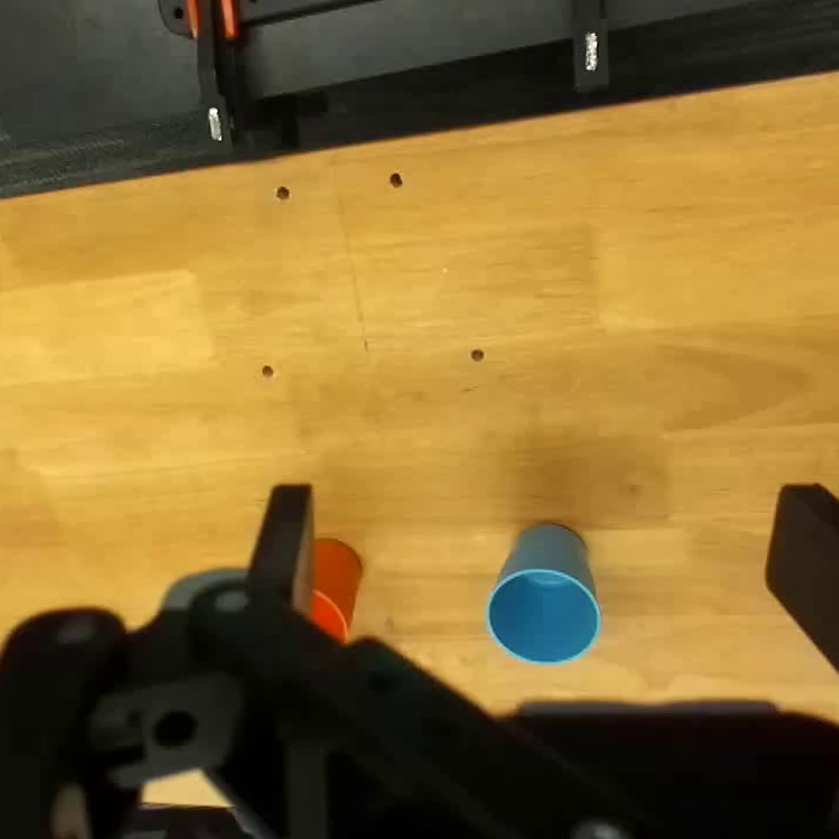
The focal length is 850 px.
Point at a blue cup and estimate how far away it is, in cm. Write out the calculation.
Pixel: (541, 601)
Edge pixels: (543, 524), (543, 663)
Apparent size = 663 - 524 = 139 px
Physical size ≈ 10.0 cm
Depth = focal length × physical size / apparent size = 850 × 10.0 / 139 = 61.2 cm
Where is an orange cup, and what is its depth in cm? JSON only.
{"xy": [333, 557], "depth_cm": 66.3}
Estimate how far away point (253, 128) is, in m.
0.583
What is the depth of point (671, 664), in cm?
67.1
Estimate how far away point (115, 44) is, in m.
0.576
